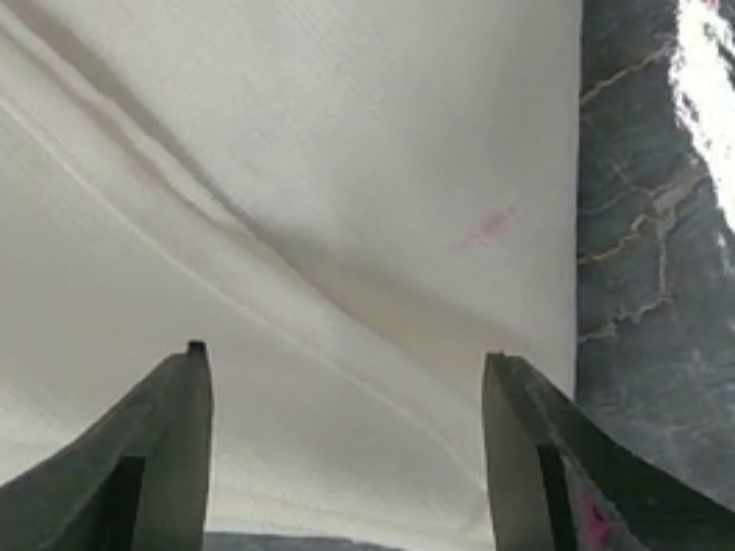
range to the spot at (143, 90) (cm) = 18
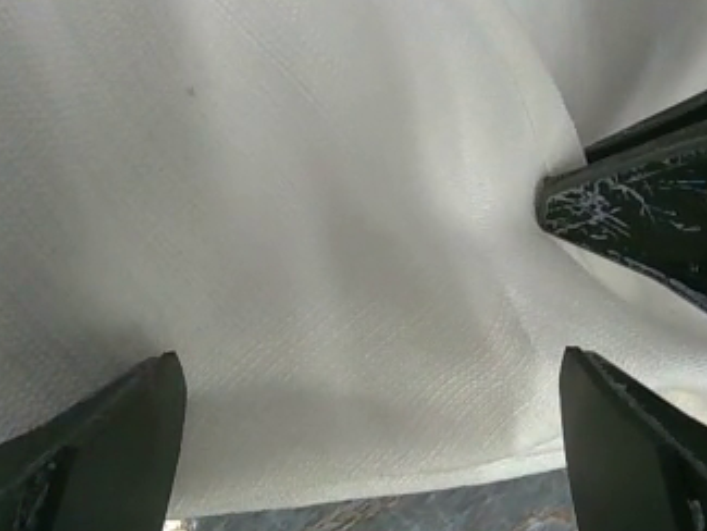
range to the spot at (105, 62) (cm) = 14
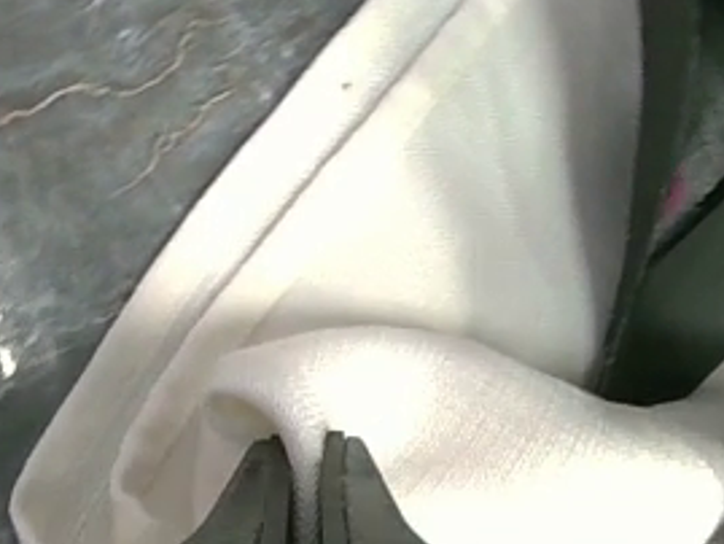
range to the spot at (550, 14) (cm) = 22
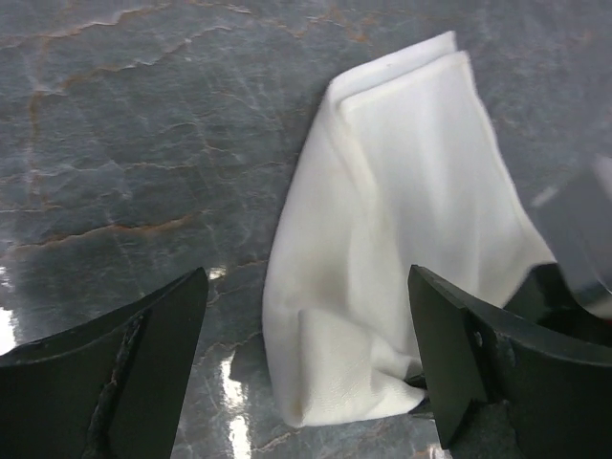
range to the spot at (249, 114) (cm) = 20
